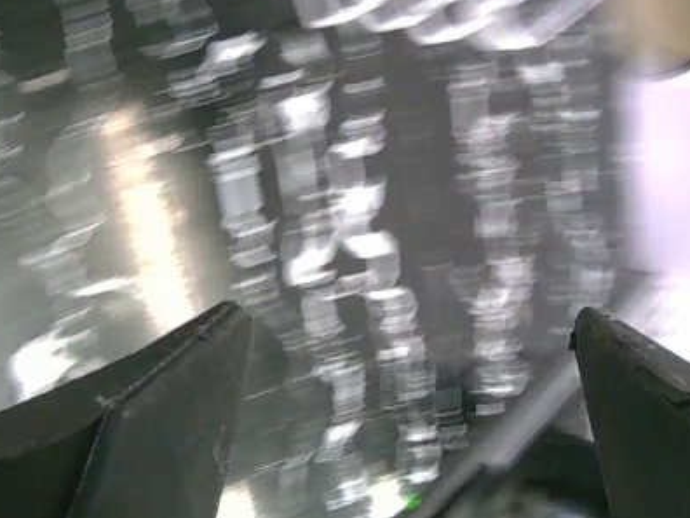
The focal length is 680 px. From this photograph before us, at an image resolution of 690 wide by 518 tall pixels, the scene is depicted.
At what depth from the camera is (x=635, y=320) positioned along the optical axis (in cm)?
72.2

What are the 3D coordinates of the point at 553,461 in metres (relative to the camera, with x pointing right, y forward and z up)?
(0.170, 0.545, -0.165)

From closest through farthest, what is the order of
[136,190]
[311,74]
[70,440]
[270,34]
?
1. [70,440]
2. [136,190]
3. [270,34]
4. [311,74]

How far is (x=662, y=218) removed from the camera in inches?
28.89

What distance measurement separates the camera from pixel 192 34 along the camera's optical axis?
28.4 centimetres

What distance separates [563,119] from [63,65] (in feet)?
1.323

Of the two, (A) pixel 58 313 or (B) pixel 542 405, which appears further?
(B) pixel 542 405

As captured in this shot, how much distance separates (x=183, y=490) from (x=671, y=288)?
76.9cm

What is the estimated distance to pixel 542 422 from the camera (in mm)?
558

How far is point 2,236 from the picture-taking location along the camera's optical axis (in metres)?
0.243

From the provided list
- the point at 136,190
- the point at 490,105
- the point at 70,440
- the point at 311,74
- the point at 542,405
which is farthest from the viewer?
the point at 542,405

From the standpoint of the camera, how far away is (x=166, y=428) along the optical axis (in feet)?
0.338

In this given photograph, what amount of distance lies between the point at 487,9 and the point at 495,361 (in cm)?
25.2

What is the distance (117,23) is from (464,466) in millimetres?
370

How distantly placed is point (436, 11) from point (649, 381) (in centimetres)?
34.3

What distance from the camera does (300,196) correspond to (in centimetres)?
33.9

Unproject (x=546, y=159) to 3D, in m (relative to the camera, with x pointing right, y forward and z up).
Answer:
(0.160, 0.525, 0.079)

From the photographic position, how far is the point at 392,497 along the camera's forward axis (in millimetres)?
428

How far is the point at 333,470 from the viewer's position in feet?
1.259

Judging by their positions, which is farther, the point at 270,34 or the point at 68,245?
the point at 270,34

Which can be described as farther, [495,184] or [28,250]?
[495,184]

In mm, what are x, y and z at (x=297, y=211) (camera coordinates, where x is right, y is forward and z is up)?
(-23, 339, 23)

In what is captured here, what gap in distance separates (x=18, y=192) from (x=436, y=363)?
0.918 ft
